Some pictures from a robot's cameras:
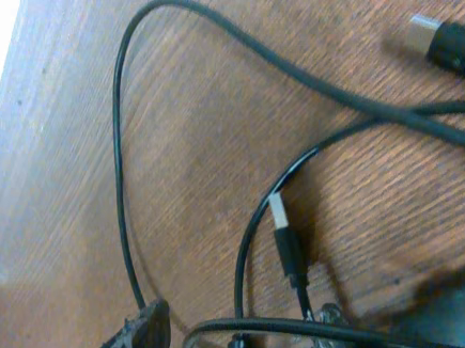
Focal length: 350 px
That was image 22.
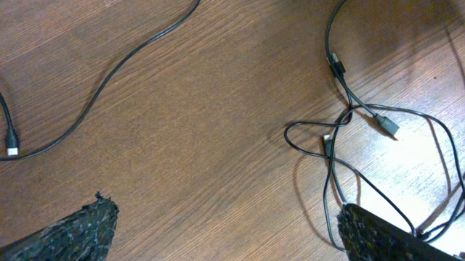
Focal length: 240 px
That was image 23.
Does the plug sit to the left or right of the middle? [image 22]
right

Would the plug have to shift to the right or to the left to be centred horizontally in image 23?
right

